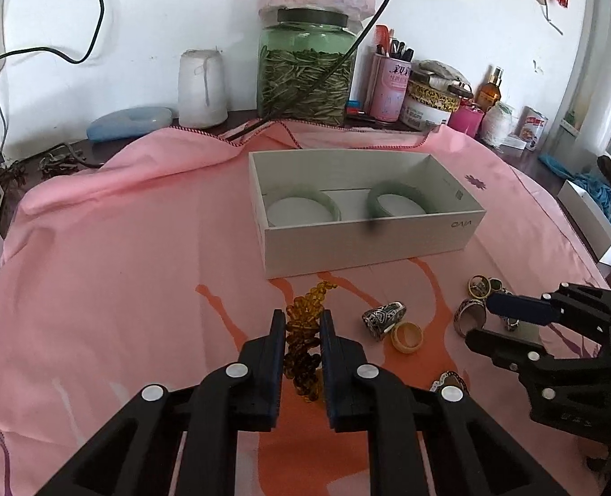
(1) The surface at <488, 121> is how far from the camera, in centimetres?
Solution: 44.8 centimetres.
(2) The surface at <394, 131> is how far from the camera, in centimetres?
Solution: 37.4 centimetres.
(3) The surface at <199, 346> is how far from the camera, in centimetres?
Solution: 14.6 centimetres.
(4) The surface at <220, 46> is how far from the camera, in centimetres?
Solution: 31.8 centimetres.
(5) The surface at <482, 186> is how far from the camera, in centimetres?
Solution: 31.9 centimetres.
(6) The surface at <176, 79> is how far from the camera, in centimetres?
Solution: 33.4 centimetres.
